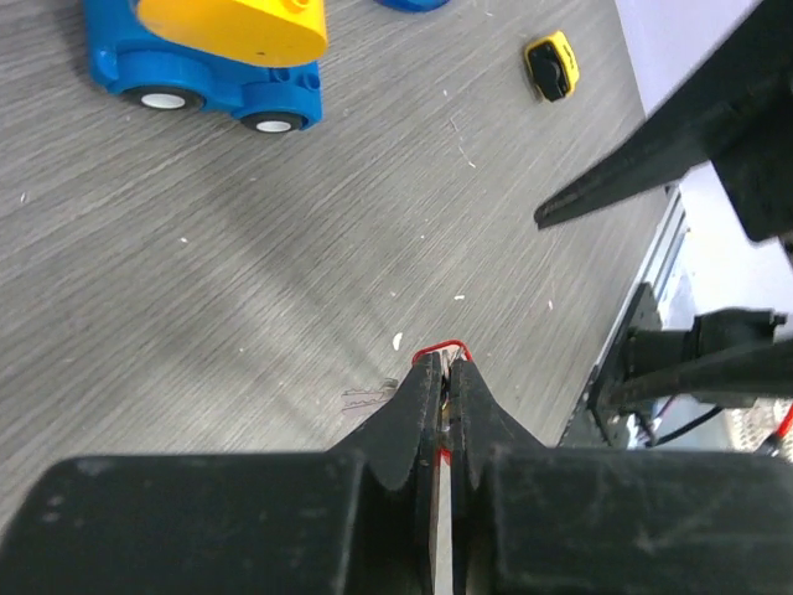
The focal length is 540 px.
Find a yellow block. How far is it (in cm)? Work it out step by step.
Location: (268, 34)
Edges: (153, 33), (326, 33)
Span in the image = 326 - 153 = 173 px
Real span ≈ 5.7 cm
Distance from the camera = focal length · real span / span in the image = 540 · 5.7 / 173 = 17.8 cm
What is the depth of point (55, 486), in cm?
3.3
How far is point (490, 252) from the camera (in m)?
0.392
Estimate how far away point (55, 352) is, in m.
0.185
